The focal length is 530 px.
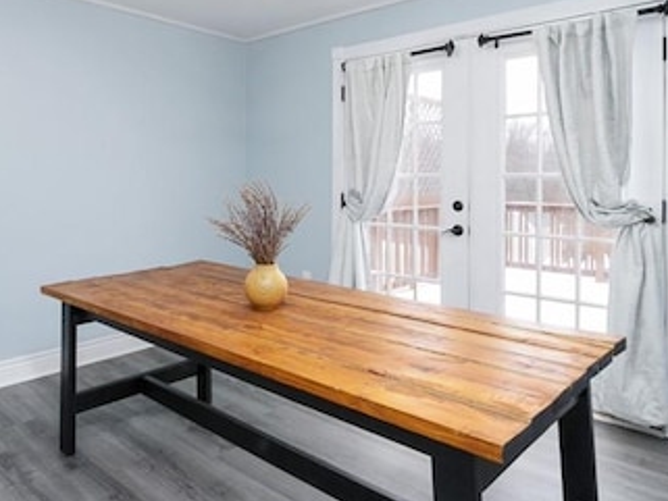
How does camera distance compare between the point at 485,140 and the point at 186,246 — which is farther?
the point at 186,246

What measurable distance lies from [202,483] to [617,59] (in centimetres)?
275

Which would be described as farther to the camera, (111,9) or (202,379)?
(111,9)

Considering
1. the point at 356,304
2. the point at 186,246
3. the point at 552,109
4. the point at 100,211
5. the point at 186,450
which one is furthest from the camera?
the point at 186,246

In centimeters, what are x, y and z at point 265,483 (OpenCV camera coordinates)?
(-30, 92, 226)

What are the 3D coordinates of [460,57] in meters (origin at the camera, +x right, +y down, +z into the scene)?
(0.75, -1.21, 3.25)

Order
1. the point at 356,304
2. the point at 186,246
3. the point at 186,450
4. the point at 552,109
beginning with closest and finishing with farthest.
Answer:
the point at 356,304 < the point at 186,450 < the point at 552,109 < the point at 186,246

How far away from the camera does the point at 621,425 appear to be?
2.96m

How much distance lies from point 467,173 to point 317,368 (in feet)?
7.36

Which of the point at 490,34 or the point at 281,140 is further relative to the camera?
the point at 281,140

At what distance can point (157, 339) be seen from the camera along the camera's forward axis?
5.90 feet

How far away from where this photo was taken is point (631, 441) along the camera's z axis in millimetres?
2819

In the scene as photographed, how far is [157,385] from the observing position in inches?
96.1

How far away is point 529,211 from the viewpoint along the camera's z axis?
3.19 m

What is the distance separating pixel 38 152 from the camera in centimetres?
306

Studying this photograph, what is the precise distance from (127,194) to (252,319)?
88.3 inches

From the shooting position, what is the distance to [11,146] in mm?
2923

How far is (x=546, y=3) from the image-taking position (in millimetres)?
2939

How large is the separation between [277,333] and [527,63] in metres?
2.32

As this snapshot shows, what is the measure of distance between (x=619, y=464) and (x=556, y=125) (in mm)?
1597

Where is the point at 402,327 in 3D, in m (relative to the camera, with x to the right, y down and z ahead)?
(0.20, 0.23, 1.79)

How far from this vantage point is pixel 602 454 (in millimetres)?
2696

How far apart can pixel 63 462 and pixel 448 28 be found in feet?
10.3
